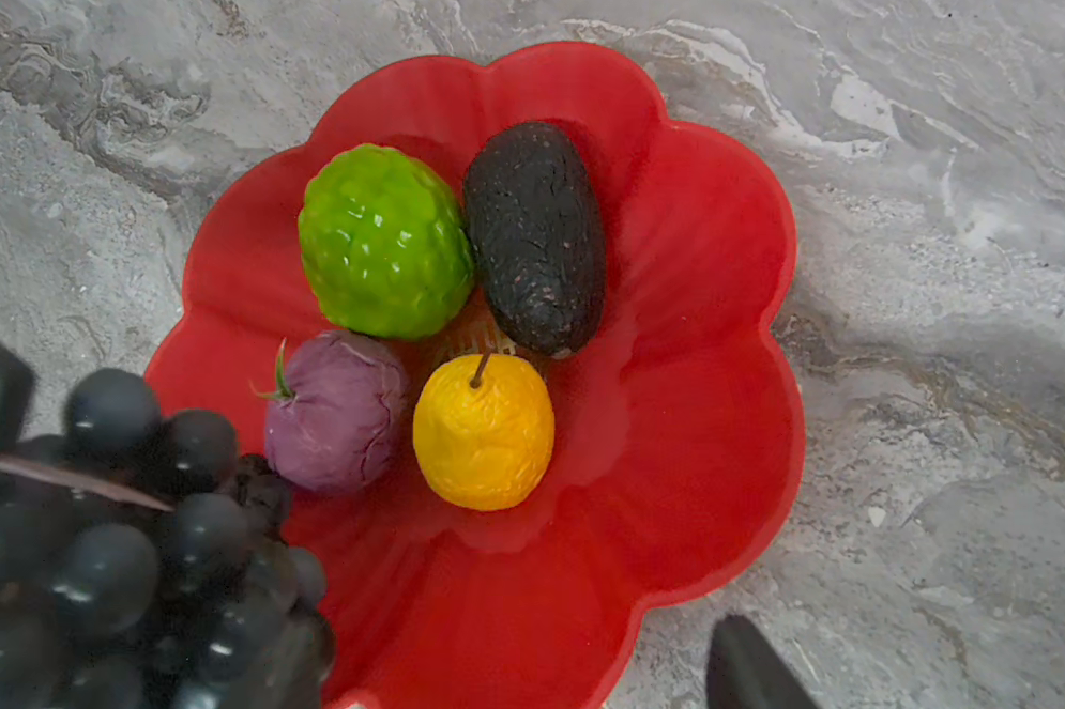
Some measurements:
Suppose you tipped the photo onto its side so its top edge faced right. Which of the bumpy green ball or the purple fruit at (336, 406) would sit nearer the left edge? the purple fruit
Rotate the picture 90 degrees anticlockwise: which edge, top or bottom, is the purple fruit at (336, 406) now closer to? bottom
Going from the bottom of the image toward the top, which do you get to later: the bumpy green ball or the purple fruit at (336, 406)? the bumpy green ball
